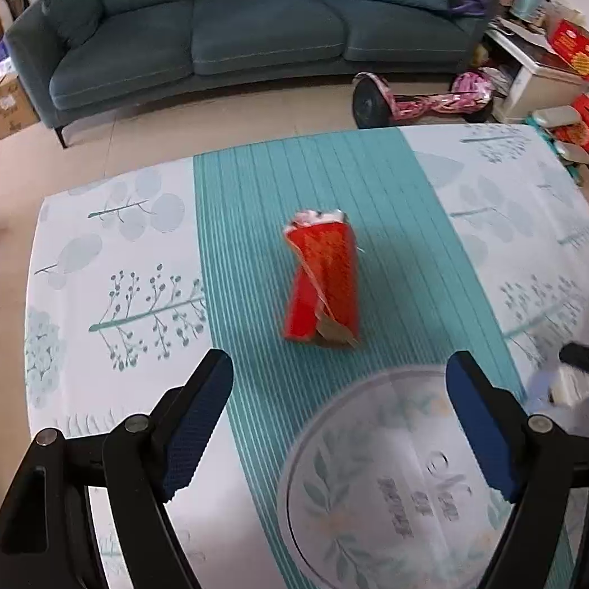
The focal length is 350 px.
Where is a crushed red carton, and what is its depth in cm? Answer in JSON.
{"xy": [322, 282], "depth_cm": 22.0}
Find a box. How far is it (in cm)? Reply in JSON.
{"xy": [568, 385], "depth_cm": 22.0}
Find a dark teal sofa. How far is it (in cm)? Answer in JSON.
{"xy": [249, 19], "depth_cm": 104.7}
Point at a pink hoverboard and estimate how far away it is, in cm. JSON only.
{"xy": [422, 100], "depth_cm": 131.7}
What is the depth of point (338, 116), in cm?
138.5
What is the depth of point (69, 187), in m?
1.028
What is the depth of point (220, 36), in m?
1.001
